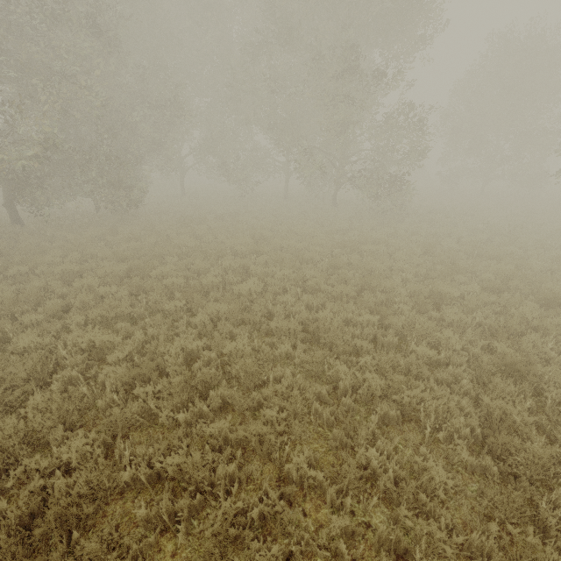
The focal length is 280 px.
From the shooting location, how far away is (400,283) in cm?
888

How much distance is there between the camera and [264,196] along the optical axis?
25.2 meters

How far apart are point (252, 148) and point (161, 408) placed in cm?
2622

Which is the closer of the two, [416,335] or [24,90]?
[416,335]

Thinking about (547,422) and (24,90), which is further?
(24,90)

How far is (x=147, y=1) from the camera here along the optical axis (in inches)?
687

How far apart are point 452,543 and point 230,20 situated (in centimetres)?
2690

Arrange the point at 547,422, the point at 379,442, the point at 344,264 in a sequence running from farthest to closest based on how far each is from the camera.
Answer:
the point at 344,264, the point at 547,422, the point at 379,442

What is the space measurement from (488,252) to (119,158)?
57.8 feet

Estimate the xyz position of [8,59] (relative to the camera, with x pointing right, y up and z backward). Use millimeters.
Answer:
(-10272, 8353, -10586)

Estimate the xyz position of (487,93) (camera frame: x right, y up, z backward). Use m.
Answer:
(17.43, 15.73, -23.58)

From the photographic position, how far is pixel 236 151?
75.9ft

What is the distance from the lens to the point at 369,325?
684 centimetres

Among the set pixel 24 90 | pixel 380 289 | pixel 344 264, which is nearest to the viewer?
pixel 380 289

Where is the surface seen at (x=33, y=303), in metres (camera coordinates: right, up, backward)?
(-6.96, -0.66, -7.91)

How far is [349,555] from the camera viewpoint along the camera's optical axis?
123 inches

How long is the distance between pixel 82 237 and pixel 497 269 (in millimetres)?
17350

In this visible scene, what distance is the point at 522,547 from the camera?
2.91 metres

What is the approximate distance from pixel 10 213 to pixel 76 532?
60.8 ft

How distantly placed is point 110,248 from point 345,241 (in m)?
11.0

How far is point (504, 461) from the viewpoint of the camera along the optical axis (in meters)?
4.07

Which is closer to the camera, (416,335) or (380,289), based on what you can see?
(416,335)

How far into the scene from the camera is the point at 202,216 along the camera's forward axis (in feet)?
56.6
